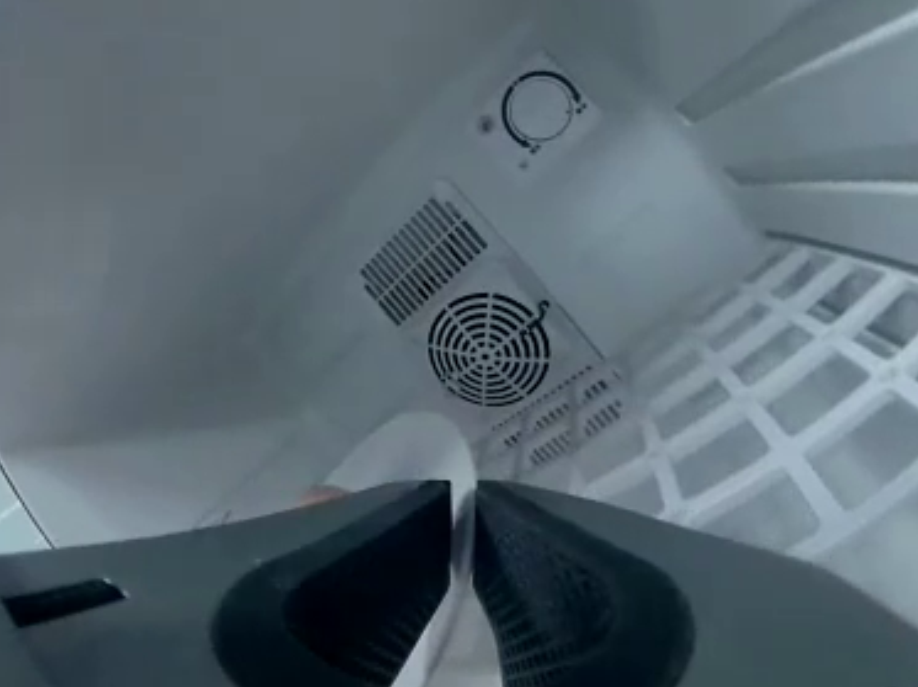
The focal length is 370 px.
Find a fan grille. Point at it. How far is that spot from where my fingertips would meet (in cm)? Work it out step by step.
Where the fingertips would meet: at (437, 476), depth ≈ 10.7 cm
Fan grille: at (483, 343), depth ≈ 24.5 cm
Ahead = object depth − fingertip depth = 24.5 − 10.7 = 13.8 cm
Right of the fingertips ≈ 2.2 cm
Down from the fingertips ≈ -2.5 cm
Distance = √(ahead² + right² + down²) = √(13.8² + 2.2² + (-2.5)²) = 14.2 cm
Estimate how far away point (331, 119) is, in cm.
15.0
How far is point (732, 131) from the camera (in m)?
0.133
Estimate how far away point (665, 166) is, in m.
0.188
